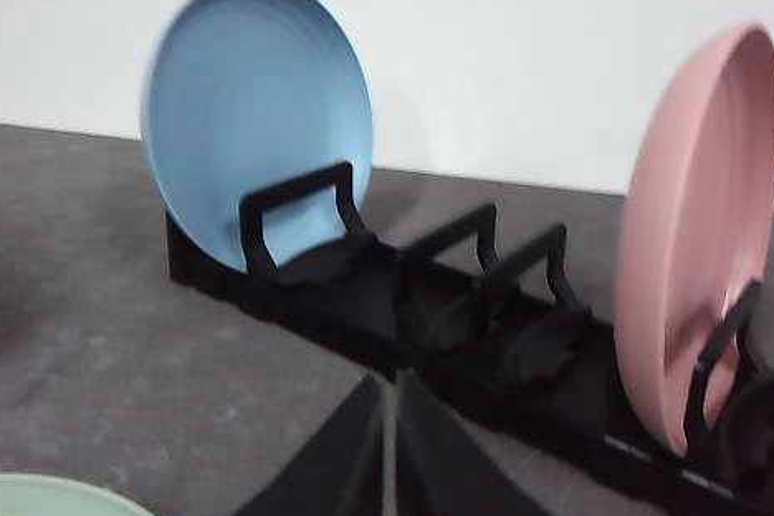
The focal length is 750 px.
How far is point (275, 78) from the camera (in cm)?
52.8
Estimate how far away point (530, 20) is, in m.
0.690
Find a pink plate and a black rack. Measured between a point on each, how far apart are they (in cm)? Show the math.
Pink plate: at (697, 217), depth ≈ 38.6 cm
Black rack: at (516, 361), depth ≈ 40.0 cm
Gap in the image plane ≈ 11.8 cm
Depth gap = 40.0 − 38.6 = 1.4 cm
Total distance = √(gap in the image plane² + depth gap²) = √(11.8² + 1.4²) = 11.9 cm
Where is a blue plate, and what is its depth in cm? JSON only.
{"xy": [257, 93], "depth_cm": 51.7}
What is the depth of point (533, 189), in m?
0.730
